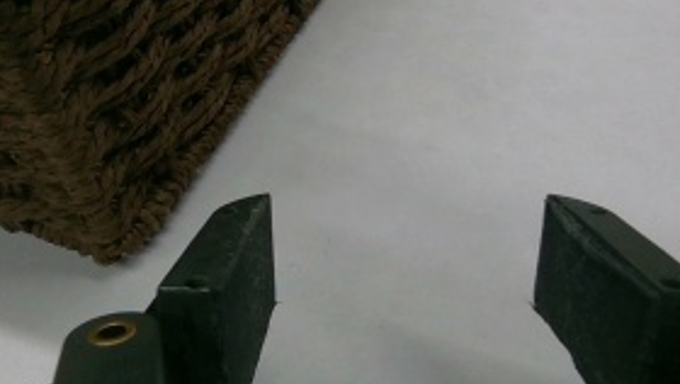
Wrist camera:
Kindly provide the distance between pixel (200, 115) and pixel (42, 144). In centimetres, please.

5.4

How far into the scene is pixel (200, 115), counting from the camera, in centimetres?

16.1

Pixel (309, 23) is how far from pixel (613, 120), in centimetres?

12.7

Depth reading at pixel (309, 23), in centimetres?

22.6

